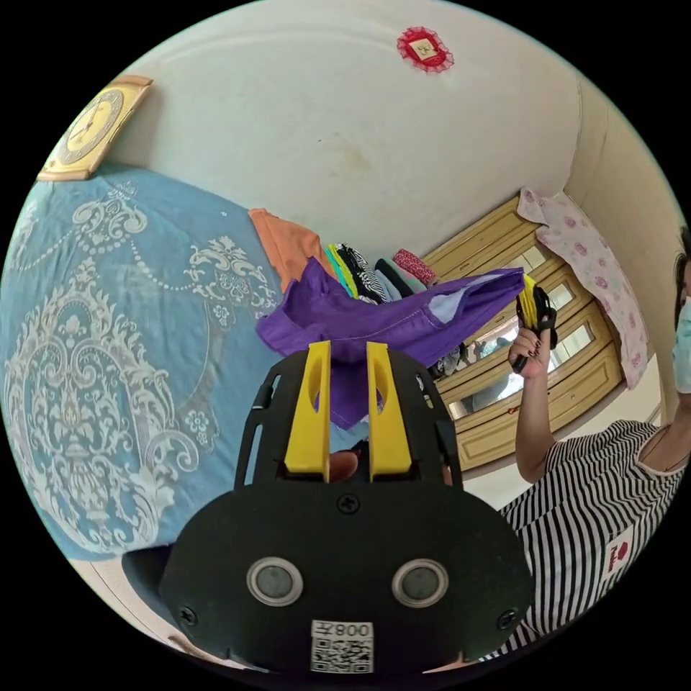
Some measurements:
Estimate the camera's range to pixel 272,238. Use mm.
625 mm
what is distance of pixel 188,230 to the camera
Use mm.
391 mm
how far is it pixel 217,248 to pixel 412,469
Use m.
0.650 m
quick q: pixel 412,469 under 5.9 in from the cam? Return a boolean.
True
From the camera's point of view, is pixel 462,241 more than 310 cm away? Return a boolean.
False
